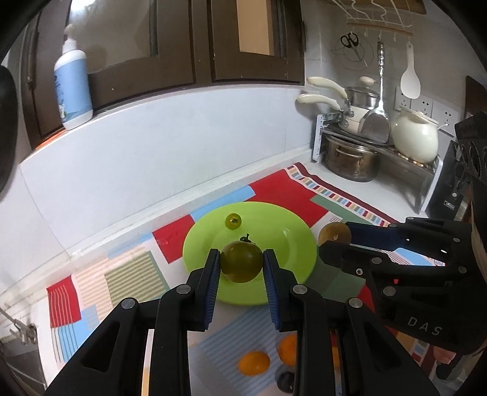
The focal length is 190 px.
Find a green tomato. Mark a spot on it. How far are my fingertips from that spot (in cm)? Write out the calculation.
Where the fingertips would meet: pixel (240, 255), depth ≈ 13.1 cm
Green tomato: pixel (241, 261), depth ≈ 11.0 cm
Ahead = object depth − fingertip depth = 11.0 − 13.1 = -2.1 cm
Right of the fingertips ≈ 0.1 cm
Down from the fingertips ≈ -0.1 cm
Straight-line distance = √(ahead² + right² + down²) = √((-2.1)² + 0.1² + (-0.1)²) = 2.1 cm
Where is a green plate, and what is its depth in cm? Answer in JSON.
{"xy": [286, 243], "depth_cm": 31.3}
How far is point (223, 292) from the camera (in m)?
0.237
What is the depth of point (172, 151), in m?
0.311
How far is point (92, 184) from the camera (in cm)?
23.6
